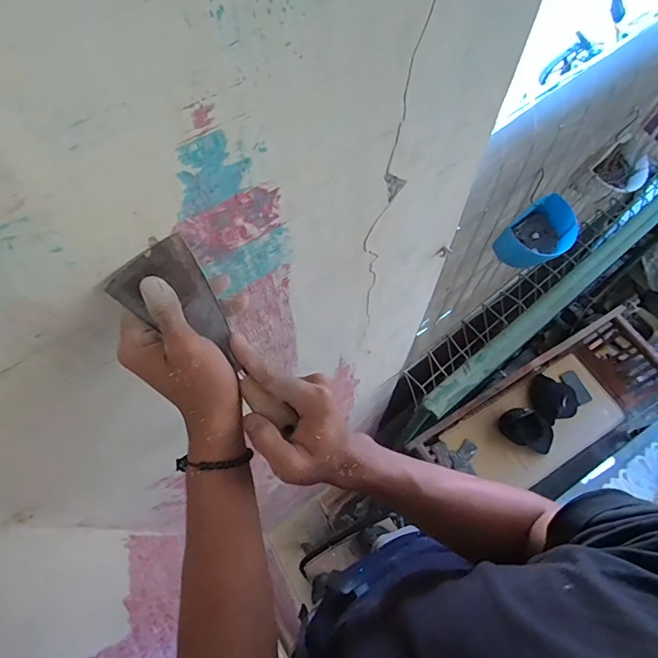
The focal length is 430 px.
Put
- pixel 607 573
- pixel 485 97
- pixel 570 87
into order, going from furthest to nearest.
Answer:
pixel 570 87 → pixel 485 97 → pixel 607 573

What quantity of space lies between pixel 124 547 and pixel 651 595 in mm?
827

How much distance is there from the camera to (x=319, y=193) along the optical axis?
41.0 cm

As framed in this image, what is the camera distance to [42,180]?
0.260 meters

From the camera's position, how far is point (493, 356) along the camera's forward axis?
50.40 inches

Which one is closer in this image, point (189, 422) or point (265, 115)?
point (265, 115)

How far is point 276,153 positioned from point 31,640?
58.5 cm

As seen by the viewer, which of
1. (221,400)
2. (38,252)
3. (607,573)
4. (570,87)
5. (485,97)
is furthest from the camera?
(570,87)

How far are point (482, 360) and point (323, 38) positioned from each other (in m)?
1.135

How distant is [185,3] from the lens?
0.756 ft

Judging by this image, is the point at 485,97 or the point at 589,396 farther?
the point at 589,396

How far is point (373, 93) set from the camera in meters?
0.358

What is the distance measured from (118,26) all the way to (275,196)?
0.171 meters

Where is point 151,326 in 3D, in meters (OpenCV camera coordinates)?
(-0.142, -0.002, 0.350)

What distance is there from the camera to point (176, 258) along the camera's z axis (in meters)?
0.346

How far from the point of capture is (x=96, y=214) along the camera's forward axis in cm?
29.7

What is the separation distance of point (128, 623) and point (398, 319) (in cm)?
69.6

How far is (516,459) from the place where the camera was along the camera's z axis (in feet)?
6.490

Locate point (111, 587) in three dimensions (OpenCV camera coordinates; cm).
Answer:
(-34.6, 41.3, 68.8)

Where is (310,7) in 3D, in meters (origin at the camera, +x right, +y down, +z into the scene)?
(-0.011, -0.200, 0.270)

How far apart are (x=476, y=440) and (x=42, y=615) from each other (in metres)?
1.823

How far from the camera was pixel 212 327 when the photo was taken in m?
0.363

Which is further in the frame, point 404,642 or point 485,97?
point 485,97
